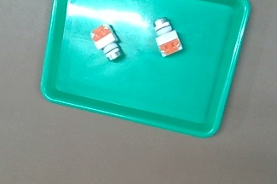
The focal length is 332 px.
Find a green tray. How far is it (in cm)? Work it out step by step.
Location: (215, 88)
Opposite edges: (48, 33), (235, 67)
Size in pixels = √((235 - 48)² + (67 - 33)²) = 190 px
Physical size ≈ 34.0 cm
Depth = focal length × physical size / size in pixels = 332 × 34.0 / 190 = 59.4 cm
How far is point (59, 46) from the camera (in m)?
0.62
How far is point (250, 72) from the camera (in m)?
0.58
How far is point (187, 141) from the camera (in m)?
0.62
